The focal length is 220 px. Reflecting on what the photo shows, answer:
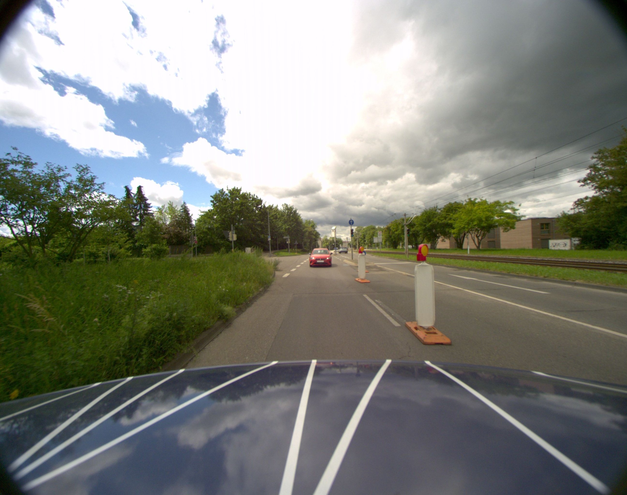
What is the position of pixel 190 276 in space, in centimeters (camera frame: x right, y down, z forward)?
(-371, 78, 659)

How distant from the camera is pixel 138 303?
372 centimetres

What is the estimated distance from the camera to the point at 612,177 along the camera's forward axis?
2527 centimetres

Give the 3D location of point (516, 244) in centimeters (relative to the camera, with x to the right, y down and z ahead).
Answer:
(4000, -114, 4366)

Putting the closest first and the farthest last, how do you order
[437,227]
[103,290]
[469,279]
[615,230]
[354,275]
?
[103,290] → [469,279] → [354,275] → [615,230] → [437,227]

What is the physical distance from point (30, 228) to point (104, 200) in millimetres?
2133

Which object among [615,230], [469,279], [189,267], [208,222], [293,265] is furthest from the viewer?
[208,222]

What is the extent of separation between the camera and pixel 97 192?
21.0 ft

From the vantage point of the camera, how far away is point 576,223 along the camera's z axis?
87.4ft

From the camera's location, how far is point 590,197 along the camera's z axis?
78.2ft

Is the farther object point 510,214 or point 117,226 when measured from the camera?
point 510,214

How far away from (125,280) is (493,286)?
1104cm

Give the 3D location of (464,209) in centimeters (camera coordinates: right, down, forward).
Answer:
(2123, -579, 3131)

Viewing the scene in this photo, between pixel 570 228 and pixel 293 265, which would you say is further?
pixel 570 228

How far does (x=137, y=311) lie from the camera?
133 inches

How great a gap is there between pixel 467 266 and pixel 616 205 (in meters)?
22.7

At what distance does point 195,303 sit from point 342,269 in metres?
11.6

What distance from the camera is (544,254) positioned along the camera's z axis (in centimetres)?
1997

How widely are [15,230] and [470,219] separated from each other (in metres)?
37.9

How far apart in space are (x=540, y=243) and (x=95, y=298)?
5809cm

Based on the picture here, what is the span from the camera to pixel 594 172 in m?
26.9

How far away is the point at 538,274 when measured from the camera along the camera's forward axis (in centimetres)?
913

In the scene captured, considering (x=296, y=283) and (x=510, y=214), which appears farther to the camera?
(x=510, y=214)
